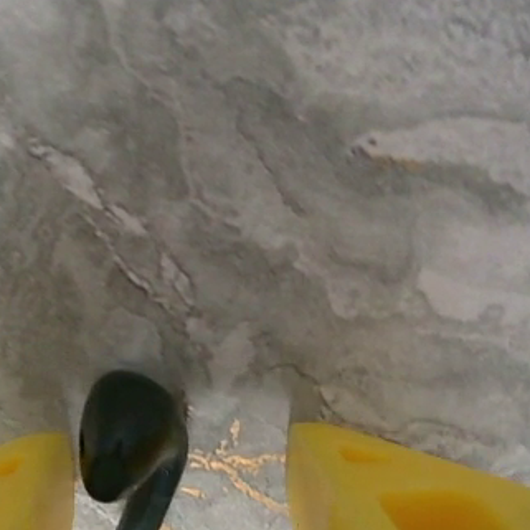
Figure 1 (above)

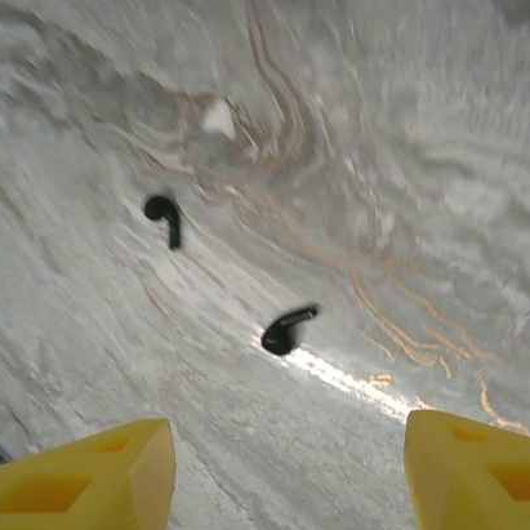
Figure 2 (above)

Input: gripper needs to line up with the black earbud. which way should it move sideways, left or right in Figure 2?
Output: Left.
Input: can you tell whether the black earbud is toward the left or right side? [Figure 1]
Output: Left.
